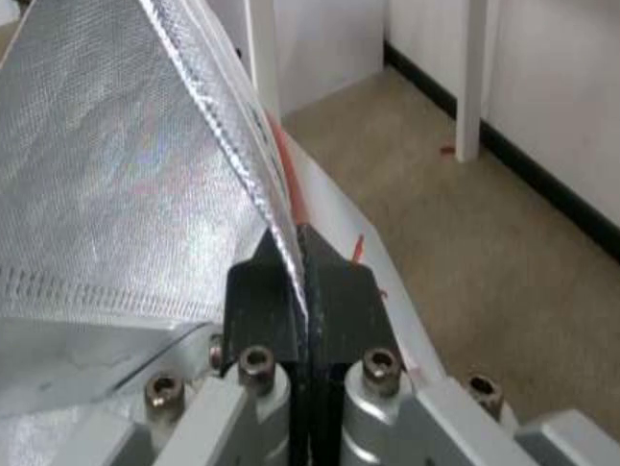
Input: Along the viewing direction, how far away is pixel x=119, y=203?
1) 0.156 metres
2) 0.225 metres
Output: 1
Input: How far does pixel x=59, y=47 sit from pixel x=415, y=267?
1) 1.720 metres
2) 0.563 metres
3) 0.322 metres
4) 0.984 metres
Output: 4
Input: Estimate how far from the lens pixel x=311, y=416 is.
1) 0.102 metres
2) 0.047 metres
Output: 1
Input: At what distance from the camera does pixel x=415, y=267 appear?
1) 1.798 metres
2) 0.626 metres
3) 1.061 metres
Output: 3
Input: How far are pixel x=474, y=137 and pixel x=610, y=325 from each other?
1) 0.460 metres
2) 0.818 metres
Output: 1
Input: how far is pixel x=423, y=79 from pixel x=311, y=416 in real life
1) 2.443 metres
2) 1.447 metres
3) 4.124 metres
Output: 2
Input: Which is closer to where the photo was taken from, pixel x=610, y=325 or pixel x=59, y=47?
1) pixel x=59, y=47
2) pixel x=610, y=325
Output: 1
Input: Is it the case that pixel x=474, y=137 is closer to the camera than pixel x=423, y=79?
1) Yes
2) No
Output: 1
